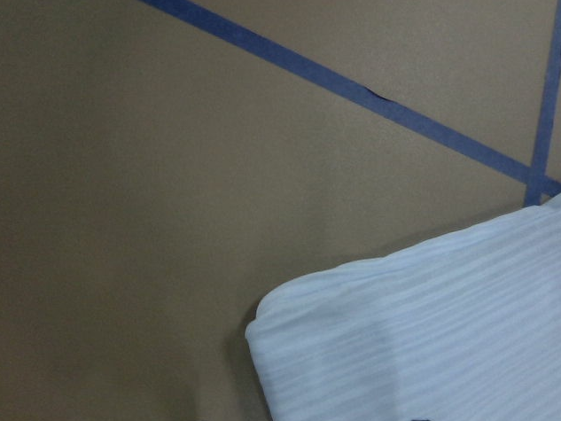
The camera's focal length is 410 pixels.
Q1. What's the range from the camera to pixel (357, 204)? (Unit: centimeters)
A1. 18.0 cm.

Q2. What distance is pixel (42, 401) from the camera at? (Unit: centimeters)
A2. 13.5 cm.

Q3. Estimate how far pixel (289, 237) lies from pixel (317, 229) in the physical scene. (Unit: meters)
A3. 0.013 m.

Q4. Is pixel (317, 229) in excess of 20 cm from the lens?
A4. No.

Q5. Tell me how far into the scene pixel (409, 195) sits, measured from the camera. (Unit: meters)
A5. 0.188 m.

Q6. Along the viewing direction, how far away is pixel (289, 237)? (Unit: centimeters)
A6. 16.9 cm.

